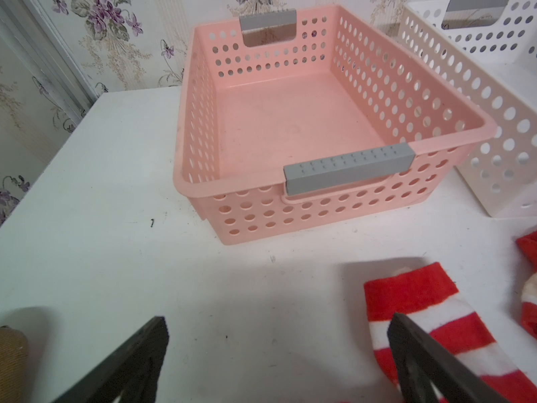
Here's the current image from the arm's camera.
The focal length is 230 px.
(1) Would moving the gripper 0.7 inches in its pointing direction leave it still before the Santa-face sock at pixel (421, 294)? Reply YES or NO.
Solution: YES
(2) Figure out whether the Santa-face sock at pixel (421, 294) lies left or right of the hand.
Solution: right
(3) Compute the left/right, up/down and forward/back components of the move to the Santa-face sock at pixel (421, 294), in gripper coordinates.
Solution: 3.6 inches to the right; 1.2 inches down; 1.7 inches forward
